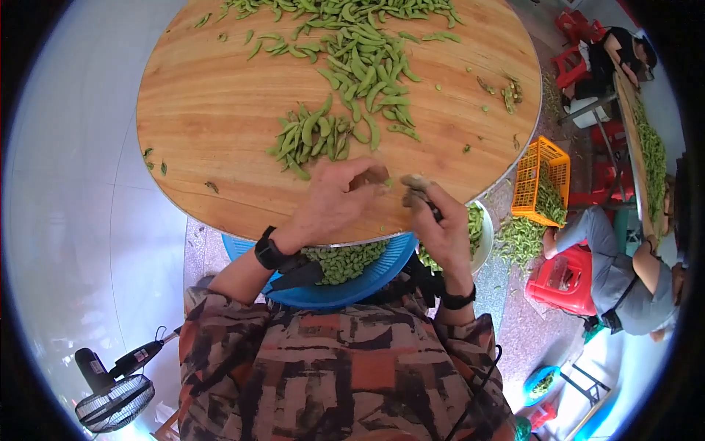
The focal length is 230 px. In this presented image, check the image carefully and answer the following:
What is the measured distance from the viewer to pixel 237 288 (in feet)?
0.882

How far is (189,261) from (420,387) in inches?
57.79

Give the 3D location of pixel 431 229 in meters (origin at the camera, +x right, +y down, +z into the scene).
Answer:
(0.098, 0.021, 0.254)

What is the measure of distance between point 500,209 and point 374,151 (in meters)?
1.104

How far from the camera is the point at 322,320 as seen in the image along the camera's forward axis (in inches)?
11.64

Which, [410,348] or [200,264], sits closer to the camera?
[410,348]

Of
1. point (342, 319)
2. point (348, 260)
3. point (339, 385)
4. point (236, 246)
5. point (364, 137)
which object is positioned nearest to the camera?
point (339, 385)

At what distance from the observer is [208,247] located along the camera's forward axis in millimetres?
1138

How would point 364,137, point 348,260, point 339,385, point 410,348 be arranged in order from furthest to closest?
point 348,260, point 364,137, point 410,348, point 339,385

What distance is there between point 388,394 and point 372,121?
37.0 cm

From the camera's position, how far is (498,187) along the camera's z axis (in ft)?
3.496

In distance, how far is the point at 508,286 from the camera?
104.7 cm

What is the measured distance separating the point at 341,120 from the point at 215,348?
0.368 metres

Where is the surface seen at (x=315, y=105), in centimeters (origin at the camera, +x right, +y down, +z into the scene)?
(-5.5, -17.3, 33.7)

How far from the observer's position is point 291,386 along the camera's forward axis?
7.18 inches

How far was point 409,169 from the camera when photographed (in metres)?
0.341

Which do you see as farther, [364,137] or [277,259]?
[364,137]

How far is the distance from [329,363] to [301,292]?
0.203 m

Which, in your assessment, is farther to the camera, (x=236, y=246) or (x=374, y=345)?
(x=236, y=246)

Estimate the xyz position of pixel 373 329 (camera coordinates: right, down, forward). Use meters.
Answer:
(0.034, 0.163, 0.280)

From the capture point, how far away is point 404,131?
32.8 centimetres

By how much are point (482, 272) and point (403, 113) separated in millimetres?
1082

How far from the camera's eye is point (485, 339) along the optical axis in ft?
0.953
